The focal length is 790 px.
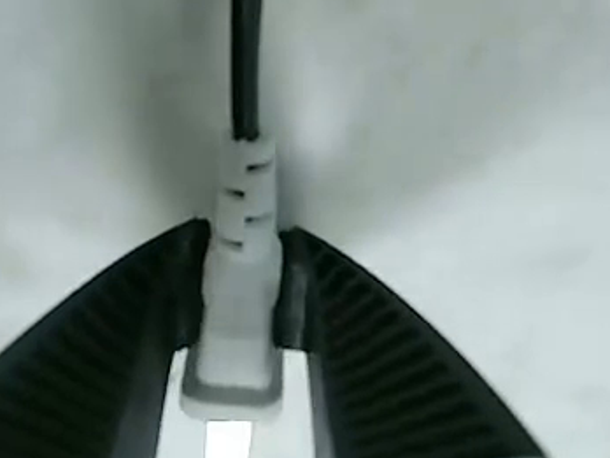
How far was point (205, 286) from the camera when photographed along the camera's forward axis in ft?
0.389

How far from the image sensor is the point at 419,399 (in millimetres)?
97

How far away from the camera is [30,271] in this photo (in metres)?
0.129

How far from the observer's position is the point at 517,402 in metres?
0.147

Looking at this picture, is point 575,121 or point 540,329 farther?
point 540,329

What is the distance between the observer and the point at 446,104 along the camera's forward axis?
11.3 cm

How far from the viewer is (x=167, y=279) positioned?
0.113 m

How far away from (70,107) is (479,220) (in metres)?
0.064

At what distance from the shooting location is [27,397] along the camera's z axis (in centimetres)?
9.3

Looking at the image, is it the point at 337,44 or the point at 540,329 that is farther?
the point at 540,329

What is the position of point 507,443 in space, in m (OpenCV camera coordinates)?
(0.022, 0.023, 0.091)

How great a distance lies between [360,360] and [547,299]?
45 mm

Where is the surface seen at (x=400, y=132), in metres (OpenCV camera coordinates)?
(0.014, -0.014, 0.116)

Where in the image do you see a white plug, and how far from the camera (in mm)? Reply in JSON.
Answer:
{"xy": [232, 322], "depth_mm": 119}

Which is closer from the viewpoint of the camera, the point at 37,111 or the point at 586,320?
the point at 37,111

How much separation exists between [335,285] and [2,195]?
53 millimetres

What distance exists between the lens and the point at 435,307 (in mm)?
135

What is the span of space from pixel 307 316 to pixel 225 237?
0.016 metres
